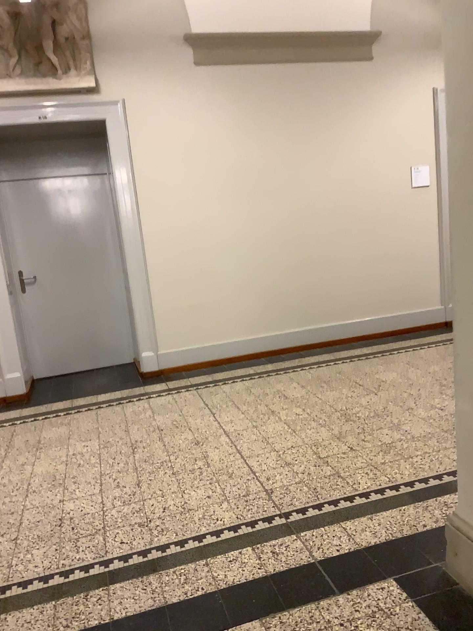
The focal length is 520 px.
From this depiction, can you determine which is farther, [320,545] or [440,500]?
[440,500]

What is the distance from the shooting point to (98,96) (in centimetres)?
452

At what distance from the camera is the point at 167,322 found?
16.3 feet

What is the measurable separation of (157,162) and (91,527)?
329cm

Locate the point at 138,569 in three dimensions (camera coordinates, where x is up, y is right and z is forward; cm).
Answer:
(-106, -40, 213)

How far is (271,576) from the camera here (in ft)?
6.54

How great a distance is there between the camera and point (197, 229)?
4949 millimetres

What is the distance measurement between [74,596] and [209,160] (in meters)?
3.83

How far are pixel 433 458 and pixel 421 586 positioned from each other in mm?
1013

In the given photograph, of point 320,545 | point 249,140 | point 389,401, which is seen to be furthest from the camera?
point 249,140

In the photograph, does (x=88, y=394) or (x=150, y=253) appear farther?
(x=150, y=253)

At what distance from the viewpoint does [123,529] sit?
2.41 meters

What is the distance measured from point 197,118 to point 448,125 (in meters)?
3.57

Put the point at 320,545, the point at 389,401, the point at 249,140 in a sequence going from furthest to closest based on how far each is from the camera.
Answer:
the point at 249,140
the point at 389,401
the point at 320,545

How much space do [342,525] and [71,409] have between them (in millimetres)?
2582

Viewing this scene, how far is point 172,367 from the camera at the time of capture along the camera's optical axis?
4.94 m

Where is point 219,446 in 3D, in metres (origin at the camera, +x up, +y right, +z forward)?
(-0.84, -0.10, 3.20)

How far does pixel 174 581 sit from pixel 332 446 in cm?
131

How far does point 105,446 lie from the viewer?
3373 mm

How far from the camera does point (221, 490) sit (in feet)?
8.75

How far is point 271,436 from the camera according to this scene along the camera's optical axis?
3.26 m

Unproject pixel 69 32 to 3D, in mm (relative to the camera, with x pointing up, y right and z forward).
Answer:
(2295, -1382, 4359)

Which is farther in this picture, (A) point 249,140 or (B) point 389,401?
(A) point 249,140
